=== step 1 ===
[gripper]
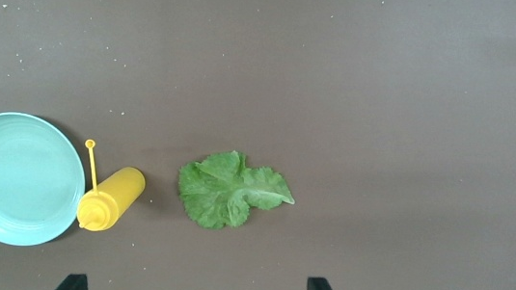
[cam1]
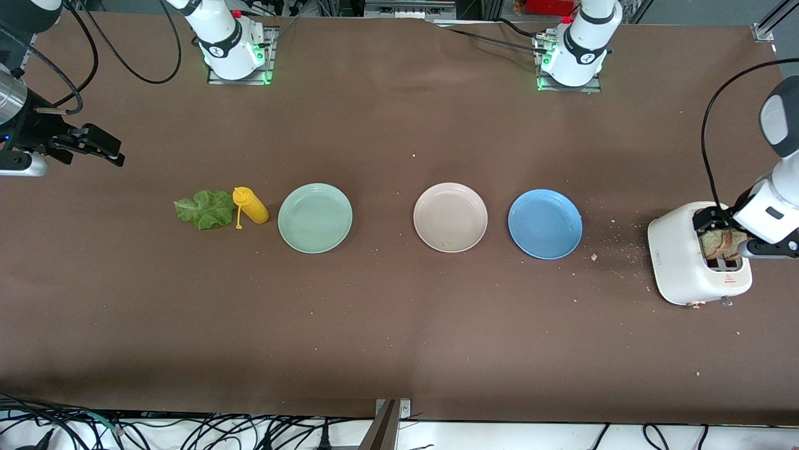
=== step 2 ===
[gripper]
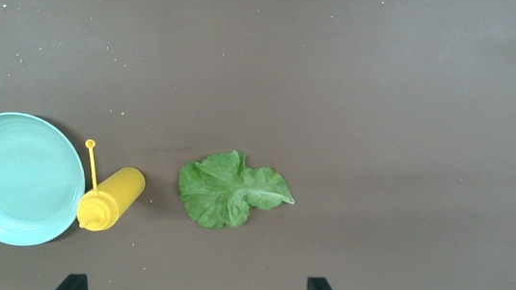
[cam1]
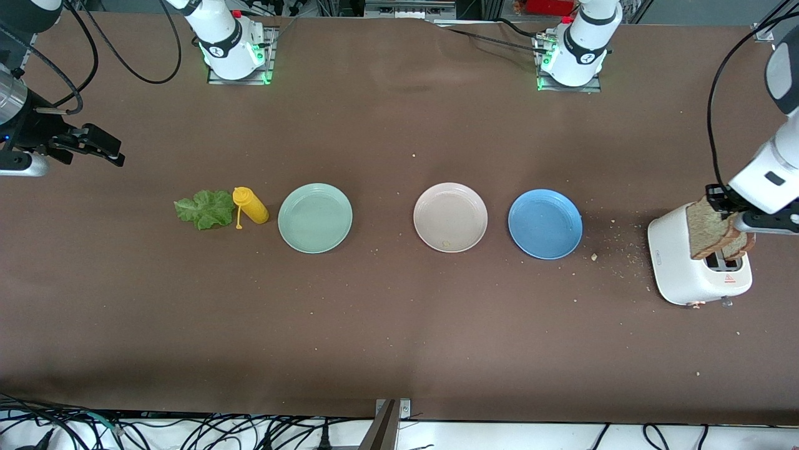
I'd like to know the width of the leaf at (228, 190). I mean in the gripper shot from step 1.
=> Something like 14.3 centimeters.
